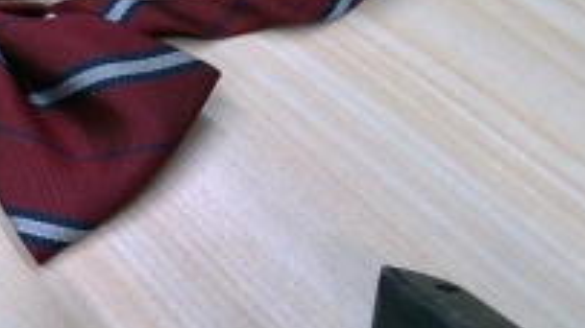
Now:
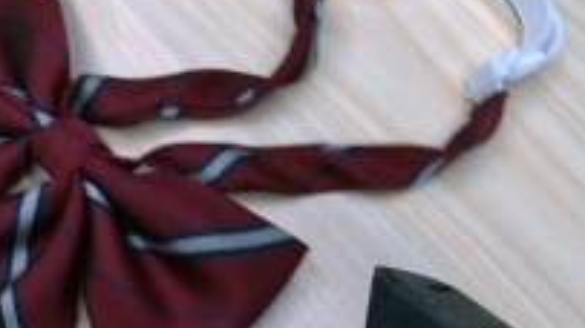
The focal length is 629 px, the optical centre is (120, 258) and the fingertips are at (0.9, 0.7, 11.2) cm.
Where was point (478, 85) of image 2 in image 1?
out of view
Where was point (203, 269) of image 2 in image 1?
[108, 101]
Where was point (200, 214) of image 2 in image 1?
[99, 43]
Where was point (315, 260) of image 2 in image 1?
[232, 95]
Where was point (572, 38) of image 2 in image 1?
out of view
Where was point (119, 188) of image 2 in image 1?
[11, 34]
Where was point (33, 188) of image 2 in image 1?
out of view
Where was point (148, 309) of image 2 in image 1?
[53, 156]
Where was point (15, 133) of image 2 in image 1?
out of view
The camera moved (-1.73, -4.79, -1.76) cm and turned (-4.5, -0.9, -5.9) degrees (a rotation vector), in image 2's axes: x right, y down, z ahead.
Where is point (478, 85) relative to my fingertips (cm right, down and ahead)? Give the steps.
Match in image 1: out of view, so can't triangulate
Depth ≈ 17.8 cm
Right of the camera ≈ 10.3 cm
Down from the camera ≈ -4.9 cm
Offset = (right, down, depth) − fingertips = (10.3, -4.9, 17.8) − (0.9, 0.7, 11.2) = (9.4, -5.6, 6.6) cm
Is that point where the fingertips would close? no
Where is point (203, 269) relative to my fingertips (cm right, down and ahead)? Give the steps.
Match in image 1: (108, 101)
Lens distortion: small
Without the rotation = (108, 101) rotated by (4.5, 0.9, 5.9) degrees = (137, 48)
Parallax in y = 48 − 269 = -221 px
Pixels from centre = 48 − 258 = -210 px
Depth = (focal length × move down − pixels from centre × move ahead) ÷ parallax = (629 × (-4.79) − (-210) × (-1.76)) ÷ (-221) = (-3012.91 − 369.6) ÷ (-221) = -3382.51 ÷ (-221) = 15.3 cm
Right of the camera = (x − centre x) × depth ÷ focal length = (203 − 120) × 15.3 ÷ 629 = 2.0 cm
Down from the camera = (y − centre y) × depth ÷ focal length = (269 − 258) × 15.3 ÷ 629 = 0.3 cm
Offset = (right, down, depth) − fingertips = (2.0, 0.3, 15.3) − (0.9, 0.7, 11.2) = (1.1, -0.4, 4.1) cm
Is that point where the fingertips would close? no
